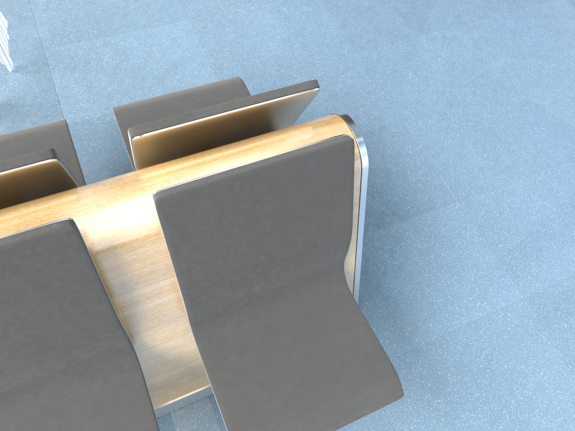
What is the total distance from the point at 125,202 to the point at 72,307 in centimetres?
27

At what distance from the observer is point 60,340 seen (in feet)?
3.84

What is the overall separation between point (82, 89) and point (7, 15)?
644mm

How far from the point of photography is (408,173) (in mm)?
2272

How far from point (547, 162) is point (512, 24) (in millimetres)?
981

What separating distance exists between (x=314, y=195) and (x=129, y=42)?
68.2 inches

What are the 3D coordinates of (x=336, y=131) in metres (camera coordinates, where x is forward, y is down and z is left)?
(1.33, -0.22, -0.13)

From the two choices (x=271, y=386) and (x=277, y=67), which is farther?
(x=277, y=67)

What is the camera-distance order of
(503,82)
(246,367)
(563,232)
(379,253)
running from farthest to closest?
1. (503,82)
2. (563,232)
3. (379,253)
4. (246,367)

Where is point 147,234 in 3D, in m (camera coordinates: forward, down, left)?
(1.18, 0.04, 0.33)

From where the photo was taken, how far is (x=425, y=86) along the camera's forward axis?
256 cm

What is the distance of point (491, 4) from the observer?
116 inches

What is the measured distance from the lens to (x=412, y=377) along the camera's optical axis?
1819mm

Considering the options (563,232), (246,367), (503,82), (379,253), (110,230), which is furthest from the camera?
(503,82)

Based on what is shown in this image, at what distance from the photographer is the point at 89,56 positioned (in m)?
2.43

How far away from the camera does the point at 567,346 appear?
6.35 feet

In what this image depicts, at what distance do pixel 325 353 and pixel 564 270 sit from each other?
4.16ft

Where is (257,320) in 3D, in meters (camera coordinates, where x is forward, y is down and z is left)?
(1.47, 0.31, 0.09)

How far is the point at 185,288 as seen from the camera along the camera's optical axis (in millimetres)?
1241

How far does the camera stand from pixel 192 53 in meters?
2.51

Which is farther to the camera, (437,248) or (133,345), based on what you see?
(437,248)

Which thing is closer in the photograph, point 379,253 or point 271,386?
point 271,386

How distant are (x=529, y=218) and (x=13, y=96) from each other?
239 cm
